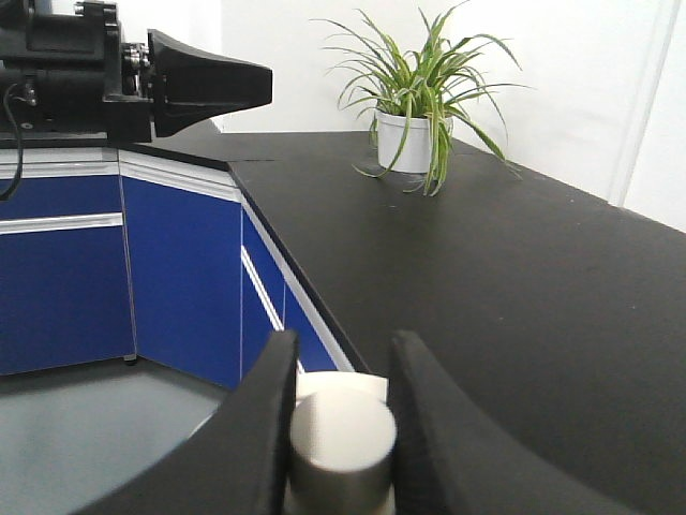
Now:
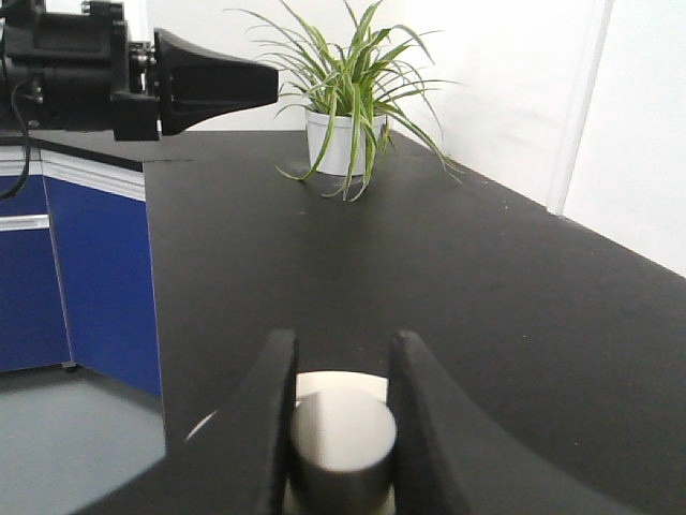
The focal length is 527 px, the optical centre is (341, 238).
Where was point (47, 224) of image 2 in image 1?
[121, 222]
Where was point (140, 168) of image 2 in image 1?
[227, 168]
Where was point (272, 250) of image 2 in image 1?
[386, 239]
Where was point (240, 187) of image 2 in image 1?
[328, 184]
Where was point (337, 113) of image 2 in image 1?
[412, 114]
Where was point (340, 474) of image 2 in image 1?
moved
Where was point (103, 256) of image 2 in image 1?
[176, 252]
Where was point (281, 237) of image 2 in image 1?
[388, 228]
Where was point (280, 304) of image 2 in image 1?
[417, 283]
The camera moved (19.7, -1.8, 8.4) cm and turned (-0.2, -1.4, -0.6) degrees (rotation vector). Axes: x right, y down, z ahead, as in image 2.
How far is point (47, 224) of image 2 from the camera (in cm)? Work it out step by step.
In image 1: (121, 222)
Lens distortion: small
Corrected for the turn = (121, 222) rotated by (0.2, 1.4, 0.6) degrees = (136, 218)
Parallax in x = 136 - 47 = 89 px
Pixels from centre = 136 - 341 = -205 px
Depth = (focal length * move right - pixels from centre * move ahead) / parallax = (527 * 19.7 - (-205) * 8.4) / 89 = (10381.9 - (-1722)) / 89 = 12103.9 / 89 = 136.0 cm
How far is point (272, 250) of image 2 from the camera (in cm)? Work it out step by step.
In image 1: (386, 239)
Lens distortion: small
Corrected for the turn = (386, 239) rotated by (0.2, 1.4, 0.6) degrees = (399, 238)
Parallax in x = 399 - 272 = 127 px
Pixels from centre = 399 - 341 = 58 px
Depth = (focal length * move right - pixels from centre * move ahead) / parallax = (527 * 19.7 - 58 * 8.4) / 127 = (10381.9 - 487.2) / 127 = 9894.7 / 127 = 77.9 cm
